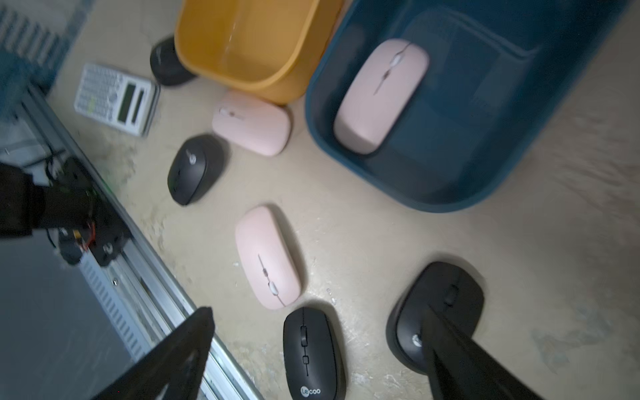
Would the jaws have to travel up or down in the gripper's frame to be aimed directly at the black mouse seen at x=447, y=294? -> down
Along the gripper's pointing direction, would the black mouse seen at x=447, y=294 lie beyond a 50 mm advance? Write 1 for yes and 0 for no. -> 1
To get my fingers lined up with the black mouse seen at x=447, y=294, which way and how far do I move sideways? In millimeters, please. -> right by 112 mm
